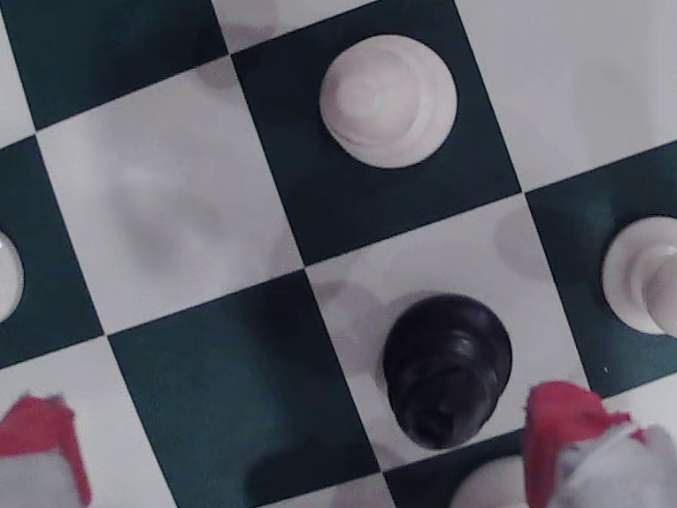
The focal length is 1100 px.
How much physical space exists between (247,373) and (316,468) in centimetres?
2.0

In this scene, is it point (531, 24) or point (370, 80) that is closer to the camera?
point (370, 80)

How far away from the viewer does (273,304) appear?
0.180 meters

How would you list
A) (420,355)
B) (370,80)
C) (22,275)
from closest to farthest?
1. (370,80)
2. (420,355)
3. (22,275)

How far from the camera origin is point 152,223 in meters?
0.181

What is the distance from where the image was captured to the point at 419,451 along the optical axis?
180mm

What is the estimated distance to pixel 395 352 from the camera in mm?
169

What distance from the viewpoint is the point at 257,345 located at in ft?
0.595

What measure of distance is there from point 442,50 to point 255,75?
31 mm

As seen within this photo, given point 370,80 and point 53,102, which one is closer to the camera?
point 370,80

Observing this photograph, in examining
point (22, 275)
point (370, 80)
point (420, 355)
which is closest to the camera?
point (370, 80)

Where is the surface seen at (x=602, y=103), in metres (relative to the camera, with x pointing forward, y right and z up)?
(0.169, 0.042, 0.024)

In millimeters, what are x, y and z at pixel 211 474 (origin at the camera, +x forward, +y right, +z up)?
(185, -22, -39)

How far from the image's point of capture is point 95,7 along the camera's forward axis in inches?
7.00

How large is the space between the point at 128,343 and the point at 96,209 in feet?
0.078

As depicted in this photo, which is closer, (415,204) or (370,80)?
(370,80)

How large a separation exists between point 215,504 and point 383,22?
0.087 meters

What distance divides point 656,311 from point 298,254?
60mm

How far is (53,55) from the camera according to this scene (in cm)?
18.0

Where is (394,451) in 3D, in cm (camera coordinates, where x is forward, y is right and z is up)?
(18.0, 0.9, -3.3)

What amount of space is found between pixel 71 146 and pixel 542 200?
3.13 inches

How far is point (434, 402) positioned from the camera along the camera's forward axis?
158 millimetres

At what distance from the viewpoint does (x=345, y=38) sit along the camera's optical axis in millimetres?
173
